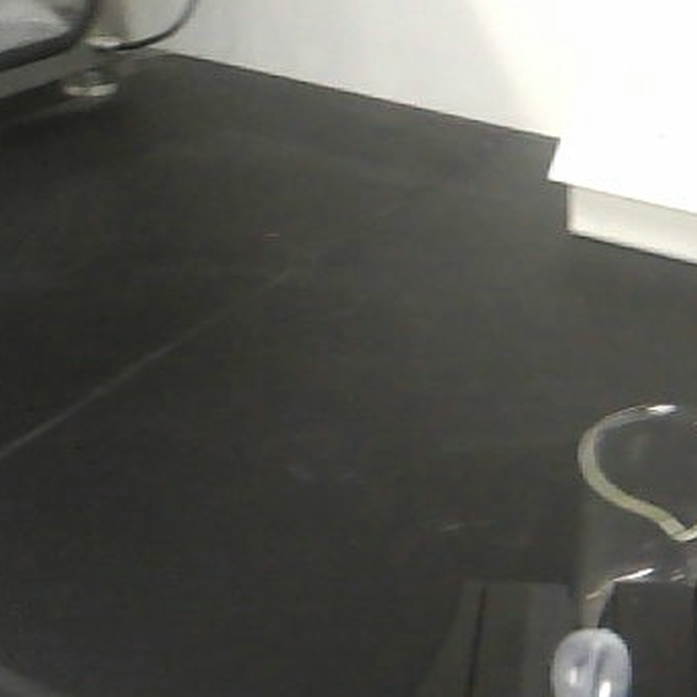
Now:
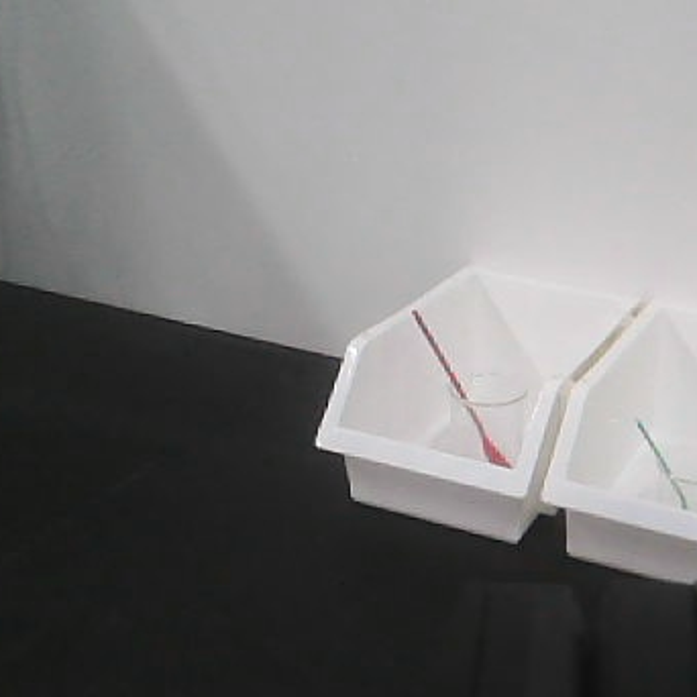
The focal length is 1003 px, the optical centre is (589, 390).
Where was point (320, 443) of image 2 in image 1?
[553, 177]
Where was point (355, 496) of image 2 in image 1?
[573, 229]
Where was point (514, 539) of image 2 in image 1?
out of view
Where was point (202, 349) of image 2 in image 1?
[416, 123]
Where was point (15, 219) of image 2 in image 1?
[245, 7]
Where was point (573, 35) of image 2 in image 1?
out of view
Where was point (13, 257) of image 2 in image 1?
[241, 44]
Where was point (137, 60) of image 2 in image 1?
out of view
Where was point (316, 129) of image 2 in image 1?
out of view
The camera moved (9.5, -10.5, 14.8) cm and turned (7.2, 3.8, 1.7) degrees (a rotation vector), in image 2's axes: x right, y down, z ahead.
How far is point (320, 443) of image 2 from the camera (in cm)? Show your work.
Same point in image 1: (553, 177)
Lens distortion: small
Corrected for the turn = (553, 177) rotated by (-7.2, -3.8, -1.7) degrees = (483, 307)
Shift in x = 483 − 320 = 163 px
Pixels from centre = 483 − 589 = -106 px
Depth = (focal length × move right − pixels from centre × move ahead) ÷ shift = (1003 × 9.5 − (-106) × 14.8) ÷ 163 = (9528.5 − (-1568.8)) ÷ 163 = 11097.3 ÷ 163 = 68.1 cm
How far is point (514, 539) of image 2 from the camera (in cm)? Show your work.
Same point in image 1: out of view, so can't triangulate
Depth by eye ≈ 68.0 cm
